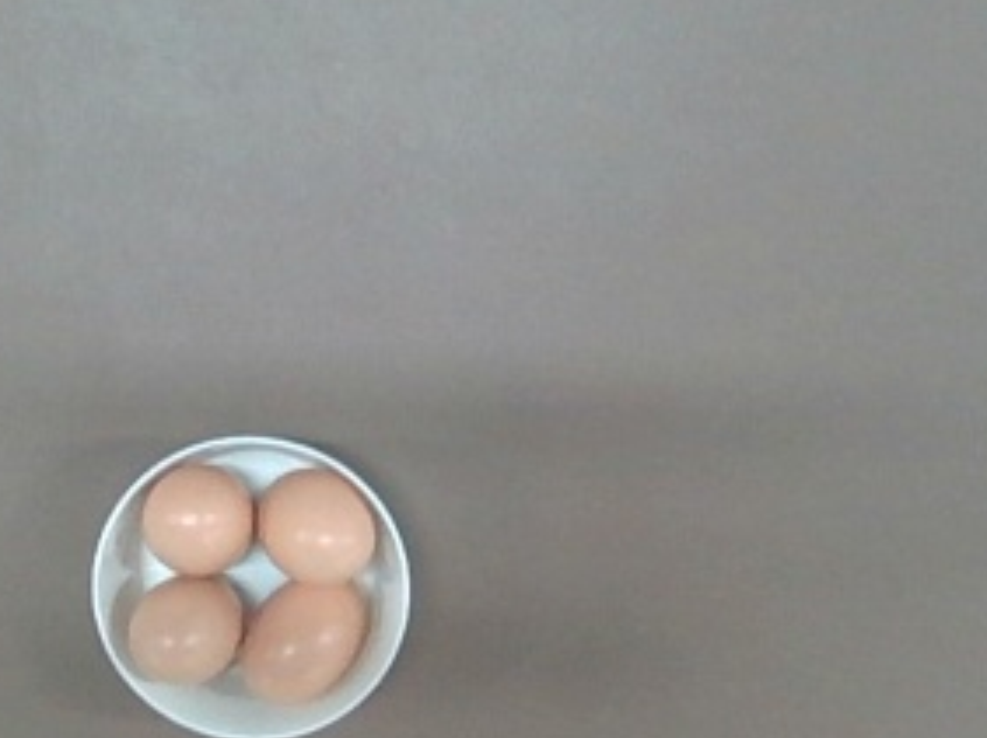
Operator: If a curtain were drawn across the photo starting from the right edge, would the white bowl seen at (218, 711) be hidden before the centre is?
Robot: no
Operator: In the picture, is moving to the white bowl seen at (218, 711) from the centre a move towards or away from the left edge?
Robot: towards
